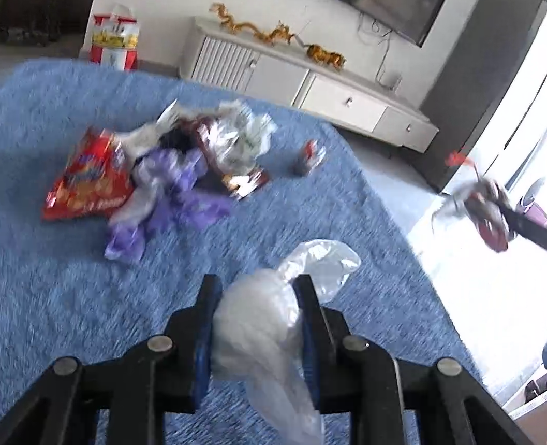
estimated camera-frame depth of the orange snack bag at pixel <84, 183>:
9.2 inches
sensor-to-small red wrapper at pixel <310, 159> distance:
16.4 inches
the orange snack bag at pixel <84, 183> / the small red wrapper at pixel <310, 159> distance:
11.1 inches
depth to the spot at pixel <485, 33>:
65.5 inches
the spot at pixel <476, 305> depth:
50.8 inches
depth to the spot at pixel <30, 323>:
6.2 inches
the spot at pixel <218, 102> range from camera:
19.5 inches
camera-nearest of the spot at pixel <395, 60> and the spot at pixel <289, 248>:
the spot at pixel <289, 248>
